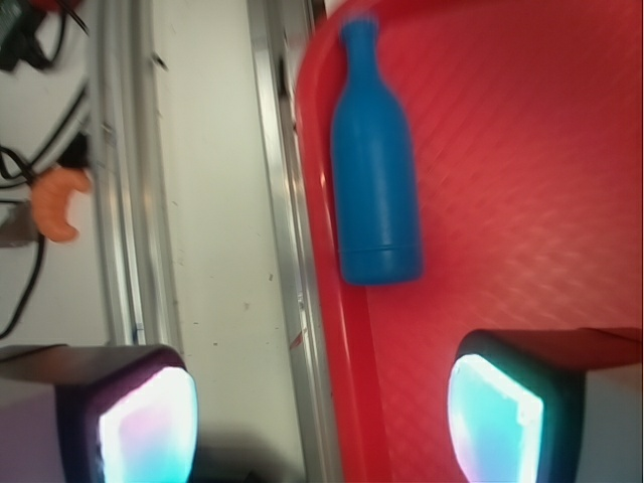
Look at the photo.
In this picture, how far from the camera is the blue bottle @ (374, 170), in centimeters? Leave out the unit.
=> 13.2
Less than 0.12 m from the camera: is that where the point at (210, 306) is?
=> No.
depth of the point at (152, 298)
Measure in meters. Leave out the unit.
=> 0.192
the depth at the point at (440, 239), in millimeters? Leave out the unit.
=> 147
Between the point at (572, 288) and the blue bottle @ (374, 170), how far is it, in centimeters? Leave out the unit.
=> 9.7
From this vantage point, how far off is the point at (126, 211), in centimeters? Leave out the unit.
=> 19.5
